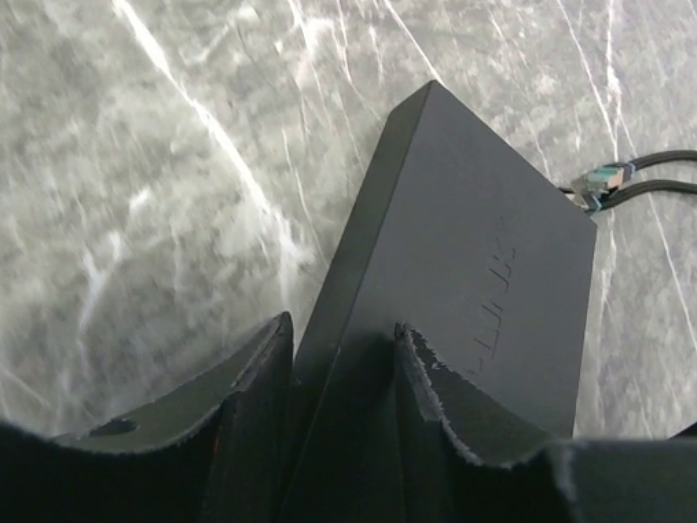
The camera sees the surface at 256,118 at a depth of 18cm.
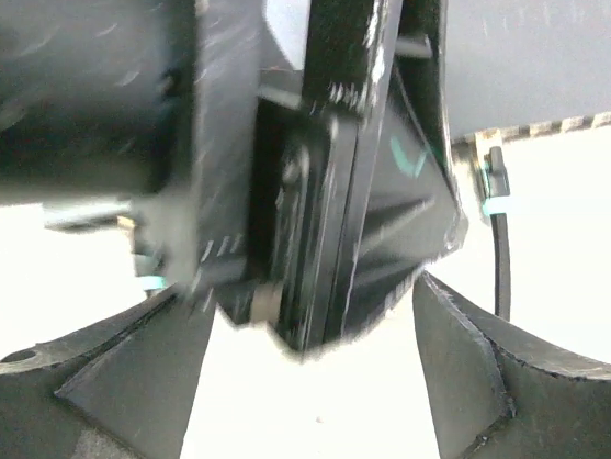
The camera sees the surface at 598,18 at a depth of 19cm.
